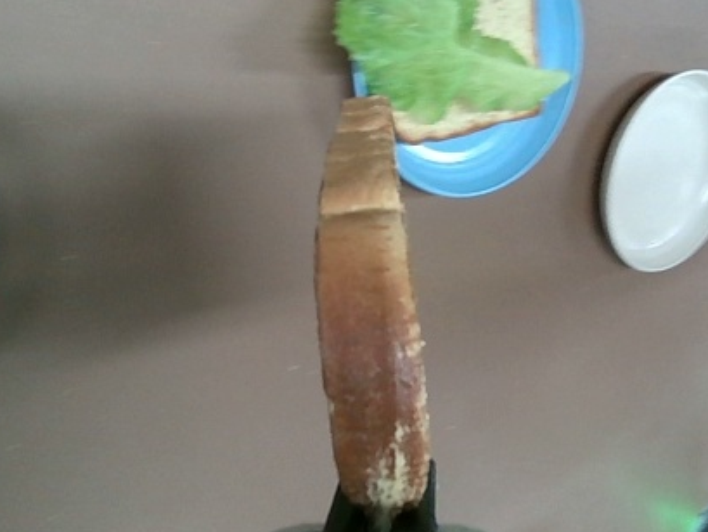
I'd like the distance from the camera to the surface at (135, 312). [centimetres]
43.5 cm
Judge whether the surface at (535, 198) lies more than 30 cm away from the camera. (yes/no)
yes
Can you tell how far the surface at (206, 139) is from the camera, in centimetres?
41.9 cm
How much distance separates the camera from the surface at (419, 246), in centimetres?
52.6 cm
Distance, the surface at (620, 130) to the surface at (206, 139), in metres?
0.368 m
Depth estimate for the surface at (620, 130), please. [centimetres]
57.8 cm
